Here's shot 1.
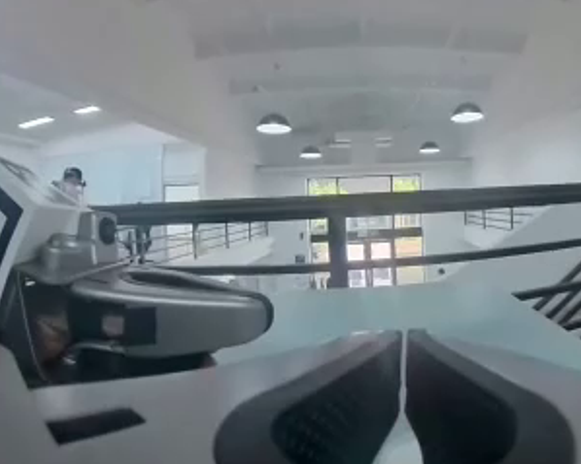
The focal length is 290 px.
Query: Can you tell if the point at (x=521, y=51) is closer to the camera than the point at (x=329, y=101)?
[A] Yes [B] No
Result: A
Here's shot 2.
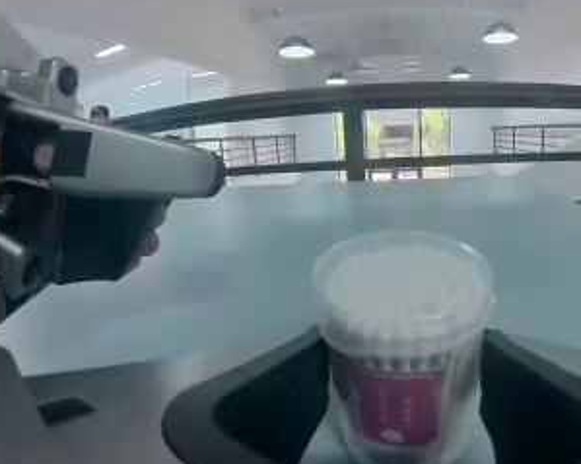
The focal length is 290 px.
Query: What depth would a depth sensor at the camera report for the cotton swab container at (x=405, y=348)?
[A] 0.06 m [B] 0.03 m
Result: A
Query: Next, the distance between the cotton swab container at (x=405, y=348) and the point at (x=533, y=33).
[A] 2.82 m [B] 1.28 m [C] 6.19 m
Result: C
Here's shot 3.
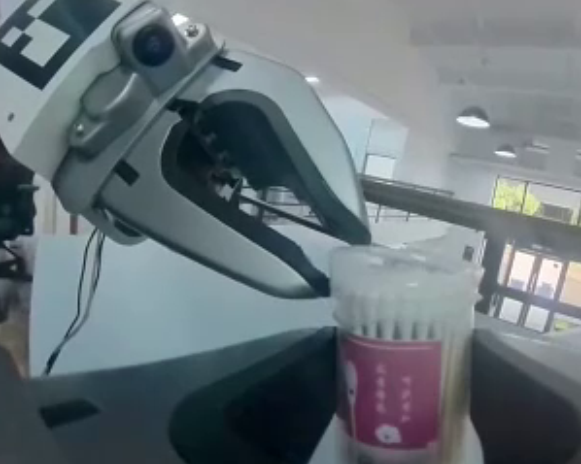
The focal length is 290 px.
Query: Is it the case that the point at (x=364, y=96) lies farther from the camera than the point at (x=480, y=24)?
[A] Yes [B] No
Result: A
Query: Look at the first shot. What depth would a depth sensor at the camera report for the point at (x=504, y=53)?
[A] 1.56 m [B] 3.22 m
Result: B
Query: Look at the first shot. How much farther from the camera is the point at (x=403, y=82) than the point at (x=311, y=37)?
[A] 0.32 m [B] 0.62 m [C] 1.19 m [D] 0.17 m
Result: B
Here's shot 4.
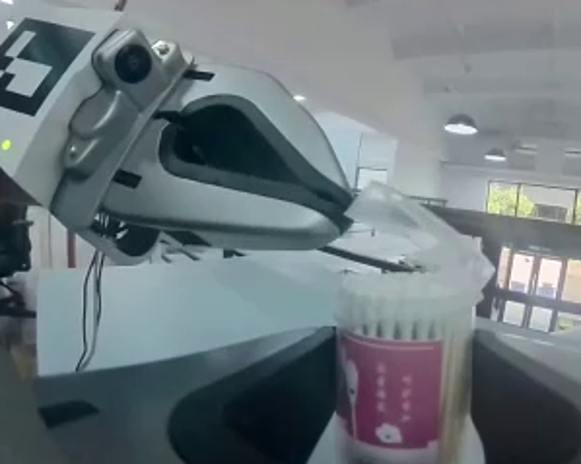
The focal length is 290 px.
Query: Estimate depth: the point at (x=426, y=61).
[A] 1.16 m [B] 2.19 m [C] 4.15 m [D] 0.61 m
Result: C
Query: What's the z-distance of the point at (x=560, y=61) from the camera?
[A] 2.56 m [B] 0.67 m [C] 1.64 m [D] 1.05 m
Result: A
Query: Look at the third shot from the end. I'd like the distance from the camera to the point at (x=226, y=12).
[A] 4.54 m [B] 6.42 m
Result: A
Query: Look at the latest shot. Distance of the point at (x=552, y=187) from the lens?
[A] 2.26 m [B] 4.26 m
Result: B
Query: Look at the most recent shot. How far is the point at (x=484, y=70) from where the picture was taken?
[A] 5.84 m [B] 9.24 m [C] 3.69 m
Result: C
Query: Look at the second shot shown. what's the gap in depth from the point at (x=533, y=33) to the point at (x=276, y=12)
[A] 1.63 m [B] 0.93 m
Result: A
